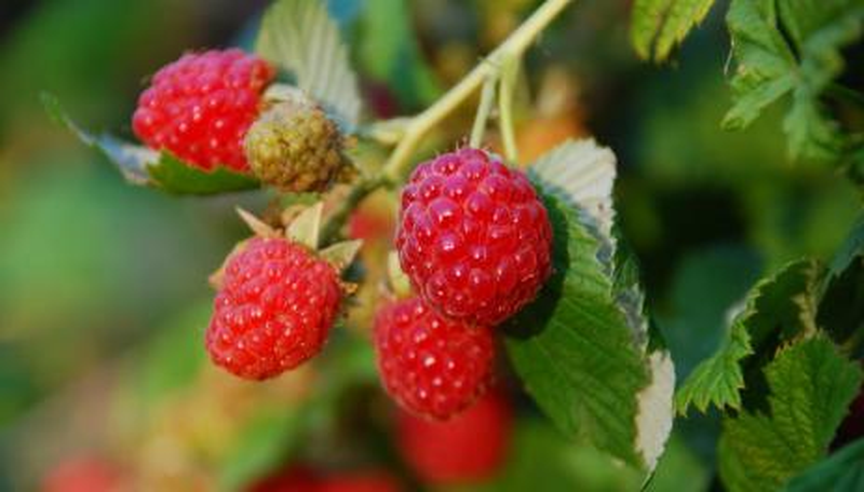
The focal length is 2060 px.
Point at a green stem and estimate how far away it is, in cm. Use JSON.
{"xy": [507, 109], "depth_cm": 26.0}
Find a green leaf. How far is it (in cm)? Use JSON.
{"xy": [591, 319], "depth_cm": 24.4}
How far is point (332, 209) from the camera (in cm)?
25.8
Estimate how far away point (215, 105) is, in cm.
26.0
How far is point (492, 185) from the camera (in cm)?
23.6
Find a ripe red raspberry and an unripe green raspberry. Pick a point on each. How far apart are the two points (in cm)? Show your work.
Ripe red raspberry: pixel (473, 237), depth ≈ 23.6 cm
Unripe green raspberry: pixel (295, 146), depth ≈ 24.7 cm
Offset across the image ≈ 2.4 cm
Depth offset = 24.7 − 23.6 = 1.1 cm
Distance = √(offset across the image² + depth offset²) = √(2.4² + 1.1²) = 2.6 cm
